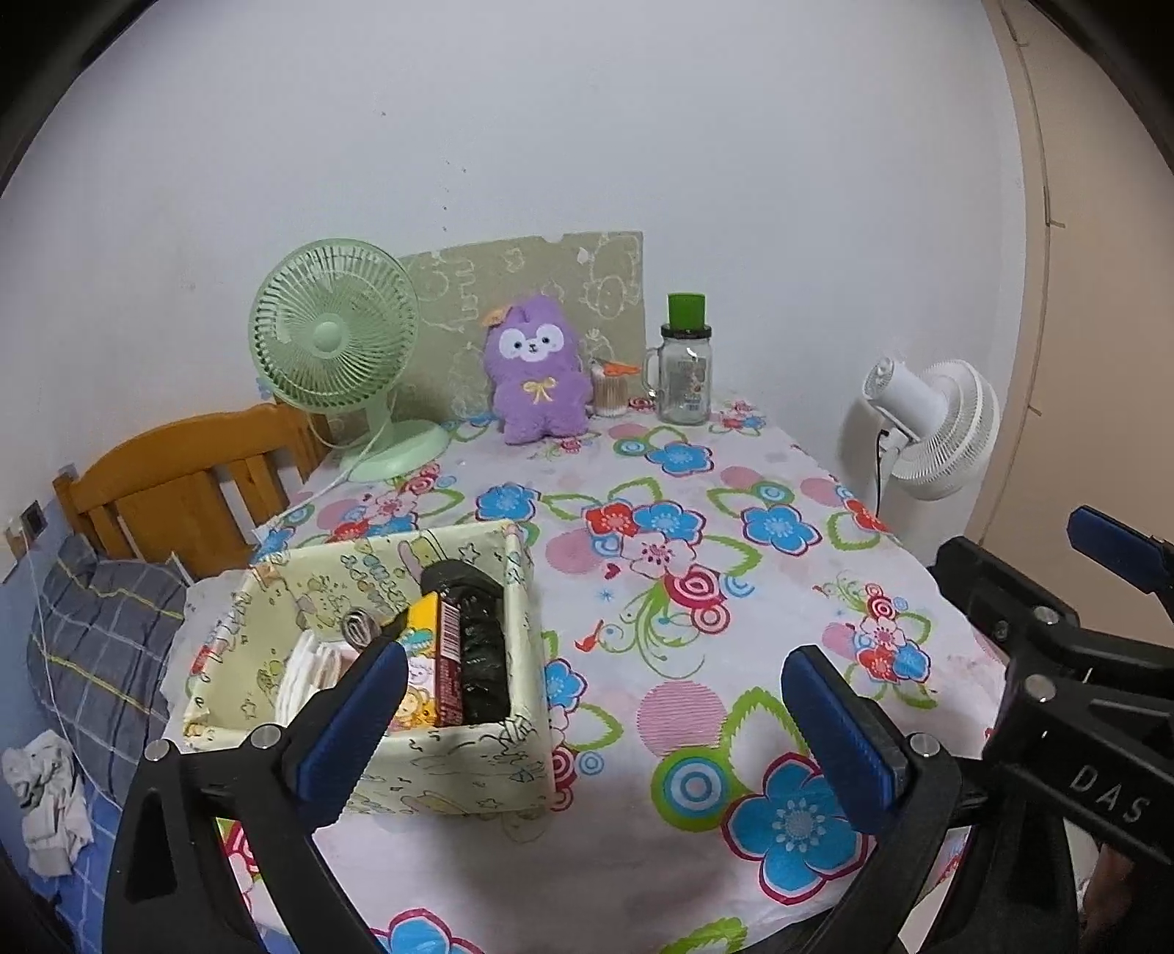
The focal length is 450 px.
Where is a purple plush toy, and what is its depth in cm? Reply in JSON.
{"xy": [532, 349], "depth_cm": 59.7}
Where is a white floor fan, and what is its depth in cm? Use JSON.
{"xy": [943, 412], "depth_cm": 62.4}
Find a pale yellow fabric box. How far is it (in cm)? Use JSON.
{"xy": [462, 770], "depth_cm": 17.3}
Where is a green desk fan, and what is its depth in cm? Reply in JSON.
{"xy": [336, 312], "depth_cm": 40.9}
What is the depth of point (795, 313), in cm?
70.9
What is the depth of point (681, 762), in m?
0.24
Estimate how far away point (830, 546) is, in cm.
39.1
